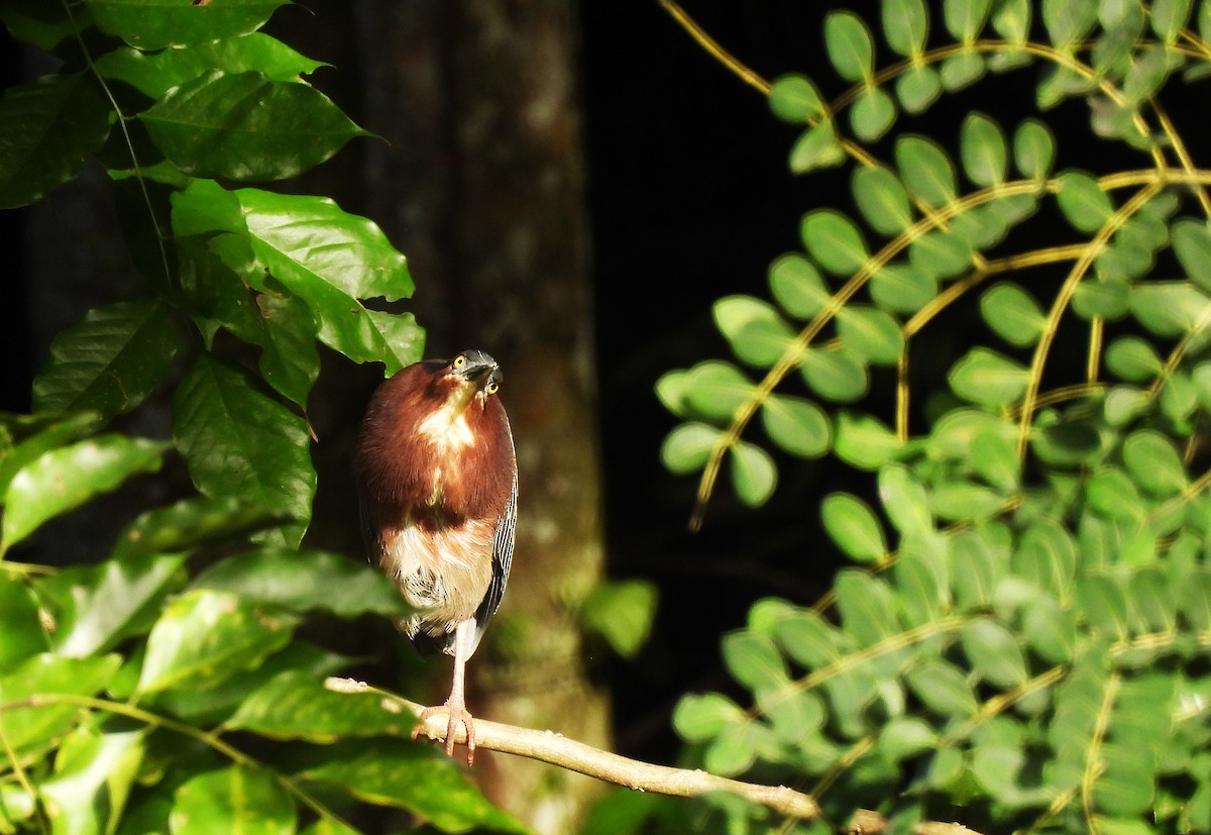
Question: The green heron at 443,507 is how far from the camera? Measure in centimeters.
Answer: around 126.8 cm

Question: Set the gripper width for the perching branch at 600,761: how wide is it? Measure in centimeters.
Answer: around 1.4 cm

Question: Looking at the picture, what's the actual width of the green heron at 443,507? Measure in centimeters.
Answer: around 10.0 cm

